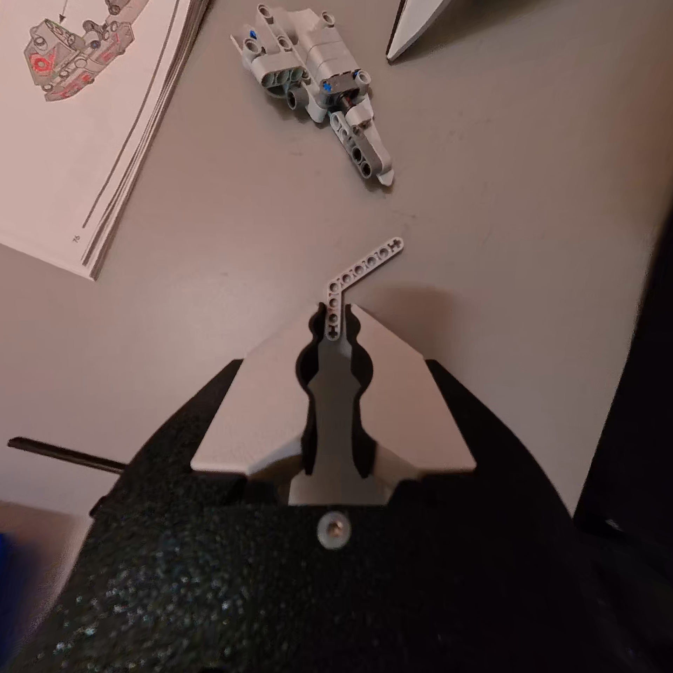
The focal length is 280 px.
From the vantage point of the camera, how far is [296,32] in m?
0.144

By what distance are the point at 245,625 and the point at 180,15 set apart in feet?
0.731

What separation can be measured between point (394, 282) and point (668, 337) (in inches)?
6.59

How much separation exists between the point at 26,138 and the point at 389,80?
7.19 inches

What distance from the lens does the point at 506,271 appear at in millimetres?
162

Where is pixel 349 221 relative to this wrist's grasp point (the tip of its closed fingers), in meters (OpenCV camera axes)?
(0.007, -0.048, 0.001)

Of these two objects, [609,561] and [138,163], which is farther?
[609,561]

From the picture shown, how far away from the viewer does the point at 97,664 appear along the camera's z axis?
37mm

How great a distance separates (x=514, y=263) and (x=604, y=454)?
0.132 meters

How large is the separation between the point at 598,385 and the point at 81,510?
29.8 centimetres

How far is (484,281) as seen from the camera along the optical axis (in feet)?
0.530

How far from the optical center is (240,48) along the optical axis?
12.4 cm

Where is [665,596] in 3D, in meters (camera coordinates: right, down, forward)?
(0.196, 0.155, 0.169)

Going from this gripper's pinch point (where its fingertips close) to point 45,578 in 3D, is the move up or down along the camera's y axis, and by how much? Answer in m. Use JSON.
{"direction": "down", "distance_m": 0.140}

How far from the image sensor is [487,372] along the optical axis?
0.164 meters

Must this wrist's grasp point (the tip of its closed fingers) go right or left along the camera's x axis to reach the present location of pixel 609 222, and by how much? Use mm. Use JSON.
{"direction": "right", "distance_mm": 161}

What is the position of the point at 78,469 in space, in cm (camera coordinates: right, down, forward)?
(-13.3, 6.9, 14.6)

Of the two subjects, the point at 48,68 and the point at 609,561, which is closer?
the point at 48,68

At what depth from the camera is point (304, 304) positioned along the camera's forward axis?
0.153 metres

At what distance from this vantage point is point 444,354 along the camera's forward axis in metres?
0.162

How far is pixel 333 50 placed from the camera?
13.6cm

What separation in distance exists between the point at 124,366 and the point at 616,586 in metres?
0.319

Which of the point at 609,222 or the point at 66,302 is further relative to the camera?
the point at 609,222

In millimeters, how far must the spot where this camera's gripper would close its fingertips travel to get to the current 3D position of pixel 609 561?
233

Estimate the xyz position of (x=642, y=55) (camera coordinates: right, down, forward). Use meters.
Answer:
(0.176, -0.162, 0.163)
